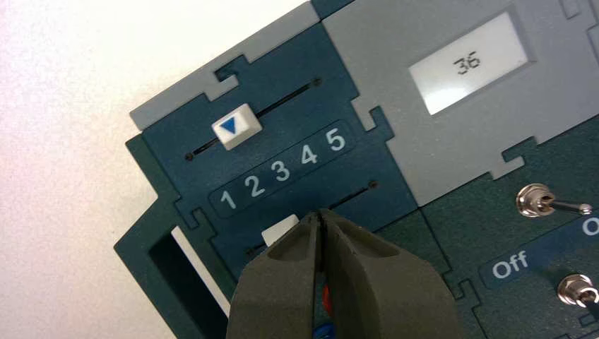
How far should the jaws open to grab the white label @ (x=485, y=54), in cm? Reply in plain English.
Edge to edge, the white label @ (x=485, y=54) spans 2.4 cm.
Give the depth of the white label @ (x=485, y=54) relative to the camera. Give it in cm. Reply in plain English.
Seen from the camera, the white label @ (x=485, y=54) lies at a depth of 13.7 cm.
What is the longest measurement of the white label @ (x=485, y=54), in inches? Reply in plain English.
The real-world length of the white label @ (x=485, y=54) comes to approximately 1.9 in.
